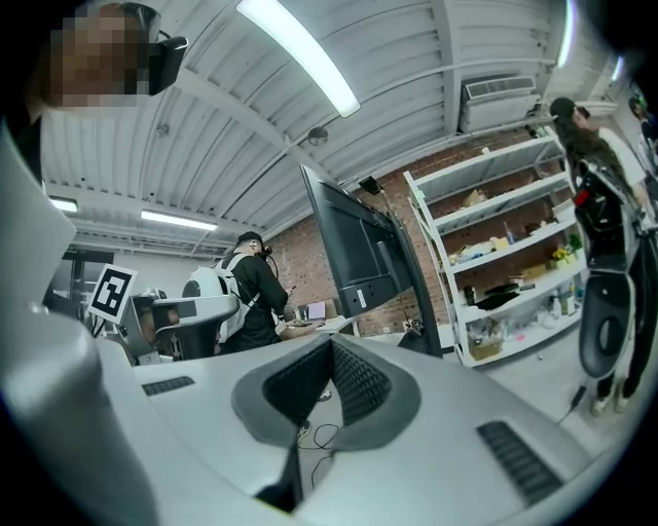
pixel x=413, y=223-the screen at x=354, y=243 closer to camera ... the screen at x=354, y=243
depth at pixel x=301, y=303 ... 2.68 meters
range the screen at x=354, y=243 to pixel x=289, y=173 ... 2.02 meters
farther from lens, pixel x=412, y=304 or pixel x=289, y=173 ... pixel x=289, y=173
